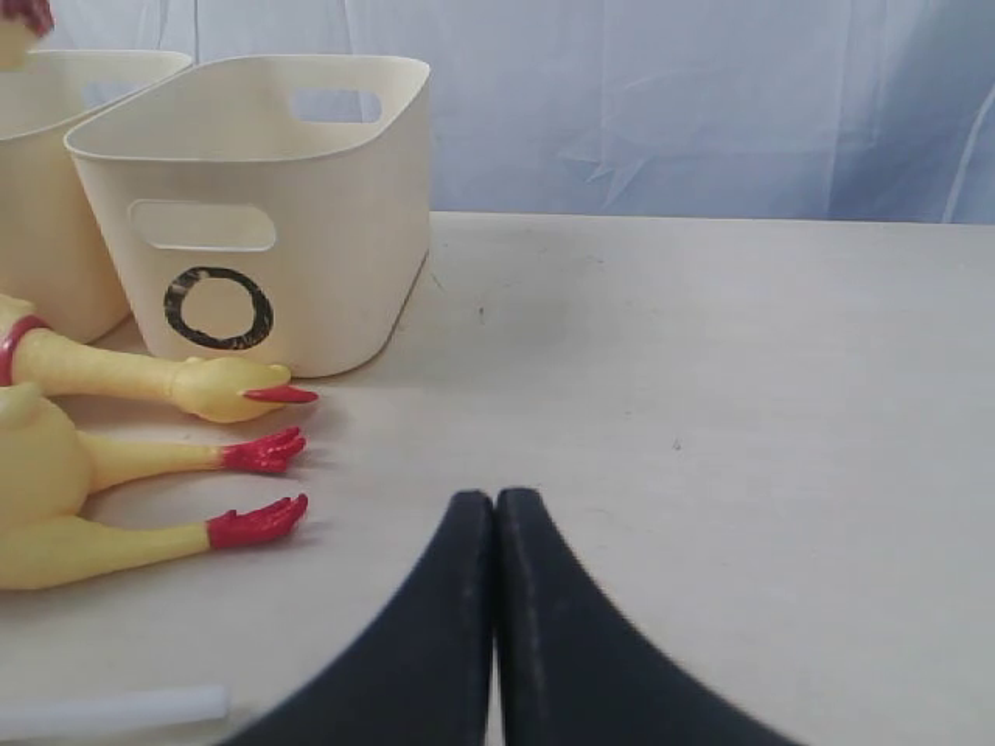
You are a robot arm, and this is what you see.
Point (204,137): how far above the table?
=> 10.0 cm
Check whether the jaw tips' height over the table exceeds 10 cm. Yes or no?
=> Yes
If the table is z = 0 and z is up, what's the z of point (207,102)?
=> 12.0 cm
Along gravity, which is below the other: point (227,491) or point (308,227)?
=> Point (227,491)
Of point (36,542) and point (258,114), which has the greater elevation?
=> Point (258,114)
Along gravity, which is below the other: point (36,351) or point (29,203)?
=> Point (36,351)
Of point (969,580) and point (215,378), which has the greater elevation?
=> Point (215,378)
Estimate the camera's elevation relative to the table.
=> 27.7 cm
